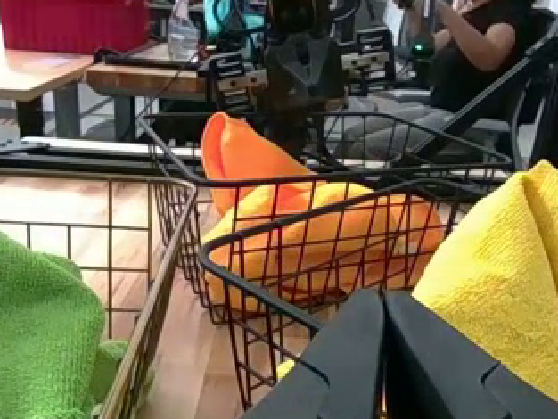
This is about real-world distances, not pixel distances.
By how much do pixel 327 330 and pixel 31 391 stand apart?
0.624 ft

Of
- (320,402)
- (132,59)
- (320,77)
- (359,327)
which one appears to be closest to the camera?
(320,402)

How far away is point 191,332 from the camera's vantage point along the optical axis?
0.446 m

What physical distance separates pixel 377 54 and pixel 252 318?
0.998ft

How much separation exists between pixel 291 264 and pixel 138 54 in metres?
1.864

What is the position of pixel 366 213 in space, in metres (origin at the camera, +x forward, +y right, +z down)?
(0.469, 0.073, 0.003)

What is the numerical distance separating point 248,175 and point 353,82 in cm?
15.3

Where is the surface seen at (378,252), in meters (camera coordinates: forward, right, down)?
(0.489, 0.086, 0.037)

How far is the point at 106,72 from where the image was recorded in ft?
6.109

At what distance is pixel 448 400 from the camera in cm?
6.4

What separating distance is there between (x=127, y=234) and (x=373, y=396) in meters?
0.569

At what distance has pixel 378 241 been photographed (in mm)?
477

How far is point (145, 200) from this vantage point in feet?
2.315

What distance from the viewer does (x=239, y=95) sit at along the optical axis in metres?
0.593

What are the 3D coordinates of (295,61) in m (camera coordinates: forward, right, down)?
(0.555, 0.017, -0.141)

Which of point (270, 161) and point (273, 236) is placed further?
point (270, 161)

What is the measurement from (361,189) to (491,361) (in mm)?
408

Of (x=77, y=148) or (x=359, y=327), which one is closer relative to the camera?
(x=359, y=327)

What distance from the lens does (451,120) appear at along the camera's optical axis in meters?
0.740

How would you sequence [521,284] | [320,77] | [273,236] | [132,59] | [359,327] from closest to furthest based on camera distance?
[359,327]
[521,284]
[273,236]
[320,77]
[132,59]

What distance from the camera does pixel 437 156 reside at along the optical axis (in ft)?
2.525

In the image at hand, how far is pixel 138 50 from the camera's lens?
2.239m

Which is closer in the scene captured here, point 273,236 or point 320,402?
point 320,402
